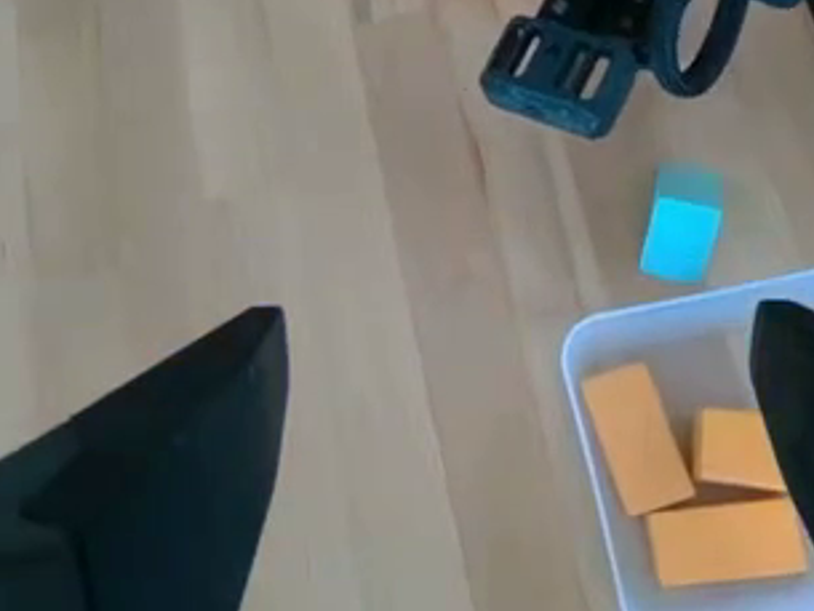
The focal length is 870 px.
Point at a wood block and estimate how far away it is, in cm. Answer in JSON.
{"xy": [732, 444], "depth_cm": 36.9}
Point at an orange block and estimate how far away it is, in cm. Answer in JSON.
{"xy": [620, 393], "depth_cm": 39.0}
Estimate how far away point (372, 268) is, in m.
0.436
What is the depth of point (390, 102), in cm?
46.5
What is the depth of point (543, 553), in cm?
38.7
